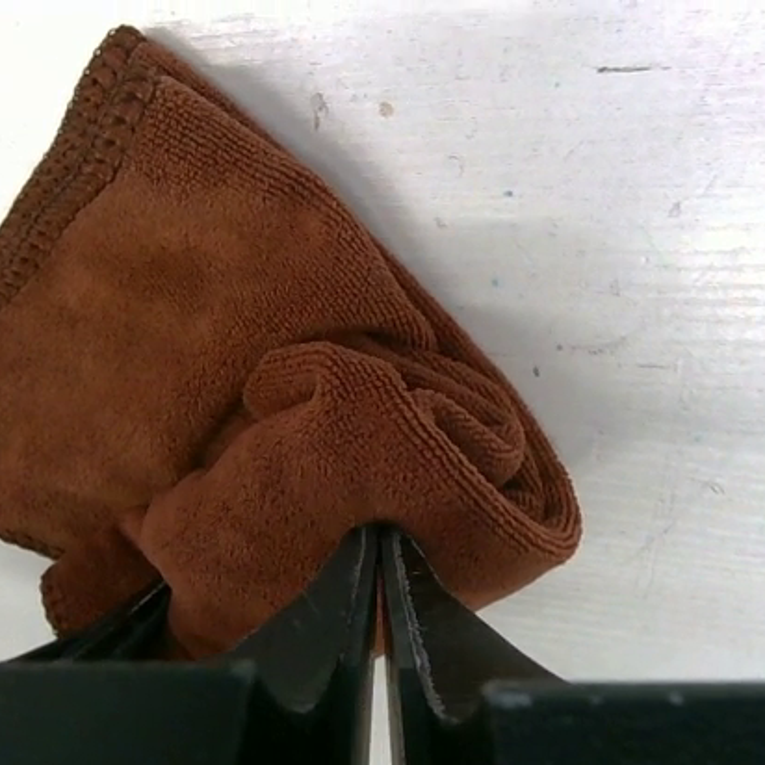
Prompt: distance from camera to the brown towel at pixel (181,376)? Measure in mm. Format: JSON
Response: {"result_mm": 180}

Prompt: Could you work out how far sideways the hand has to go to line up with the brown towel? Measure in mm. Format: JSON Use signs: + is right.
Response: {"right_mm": -49}

